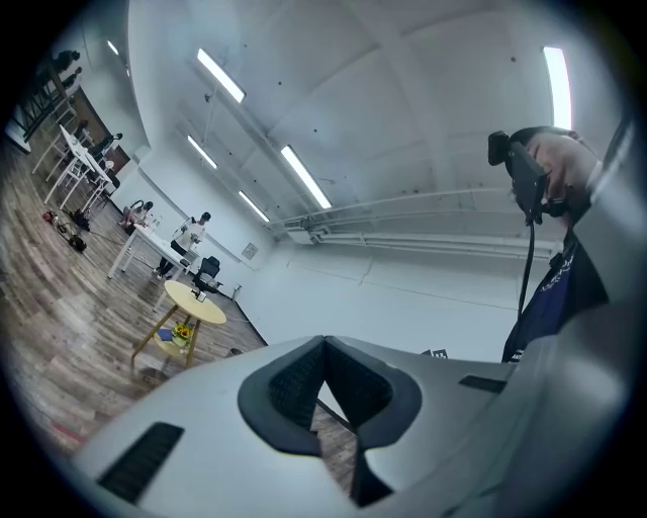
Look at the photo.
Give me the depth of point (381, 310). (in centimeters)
252 cm
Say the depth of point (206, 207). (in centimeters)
466 cm
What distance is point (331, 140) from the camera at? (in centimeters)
257 cm
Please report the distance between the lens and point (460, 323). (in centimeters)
169 cm
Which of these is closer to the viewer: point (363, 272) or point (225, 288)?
Point (363, 272)
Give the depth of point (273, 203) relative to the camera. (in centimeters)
501 cm
